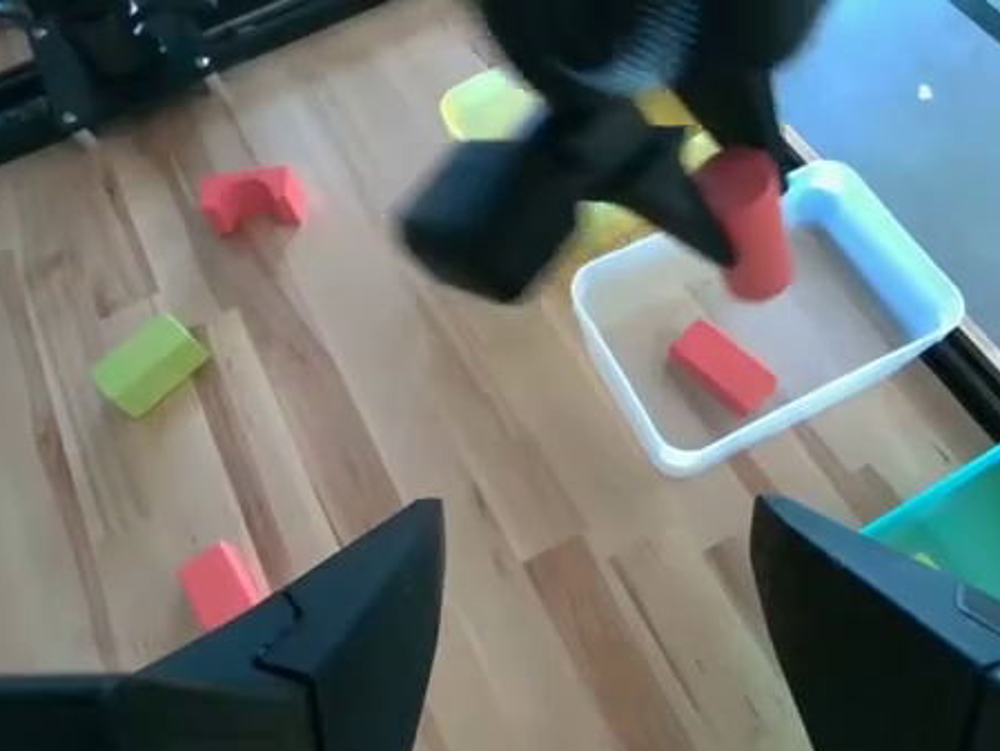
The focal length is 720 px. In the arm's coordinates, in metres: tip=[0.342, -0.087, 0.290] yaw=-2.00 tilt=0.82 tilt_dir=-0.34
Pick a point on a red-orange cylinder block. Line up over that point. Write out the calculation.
Red-orange cylinder block: at (738, 177)
Where the gripper would land: (606, 692)
Gap right in the image ≈ 0.056 m
Gap up in the image ≈ 0.169 m
Image right, in the arm's axes = (cos(yaw), sin(yaw)) = (cos(-2.00), sin(-2.00)) = (-0.416, -0.909)
Image up, in the arm's axes = (-sin(yaw), cos(yaw)) = (0.909, -0.416)
Move = gap right × image right + gap up × image up = 0.056 × (-0.416, -0.909) + 0.169 × (0.909, -0.416) = (0.130, -0.121) m
New position = tip + move = (0.342, -0.087) + (0.130, -0.121) = (0.472, -0.208) m
Distance to move = √(0.130² + (-0.121)²) = 0.178 m
Lined up to begin with (within 0.02 m)? 0.178 ≥ 0.02, so no
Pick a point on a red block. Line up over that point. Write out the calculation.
Red block: at (729, 371)
Where the gripper would land: (606, 692)
Gap right in the image ≈ 0.079 m
Gap up in the image ≈ 0.176 m
Image right, in the arm's axes = (cos(yaw), sin(yaw)) = (cos(-2.00), sin(-2.00)) = (-0.416, -0.909)
Image up, in the arm's axes = (-sin(yaw), cos(yaw)) = (0.909, -0.416)
Move = gap right × image right + gap up × image up = 0.079 × (-0.416, -0.909) + 0.176 × (0.909, -0.416) = (0.127, -0.145) m
New position = tip + move = (0.342, -0.087) + (0.127, -0.145) = (0.469, -0.232) m
Distance to move = √(0.127² + (-0.145)²) = 0.193 m
Lined up to begin with (within 0.02 m)? 0.193 ≥ 0.02, so no
